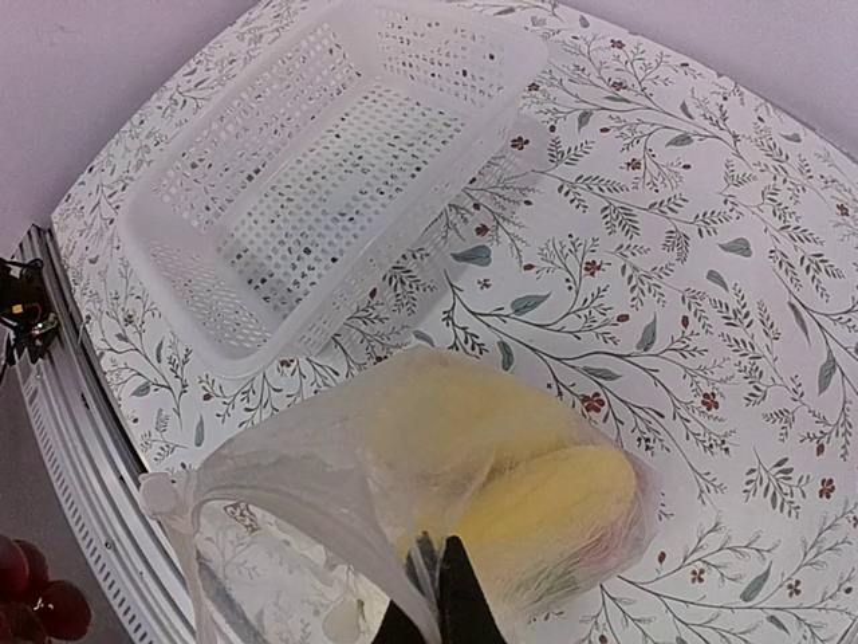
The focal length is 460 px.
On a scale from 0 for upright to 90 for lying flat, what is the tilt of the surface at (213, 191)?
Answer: Approximately 1°
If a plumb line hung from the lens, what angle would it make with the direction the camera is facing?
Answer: Approximately 24°
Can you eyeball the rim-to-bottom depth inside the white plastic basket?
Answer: Approximately 10.1 cm
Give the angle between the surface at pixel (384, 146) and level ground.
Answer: Approximately 0°
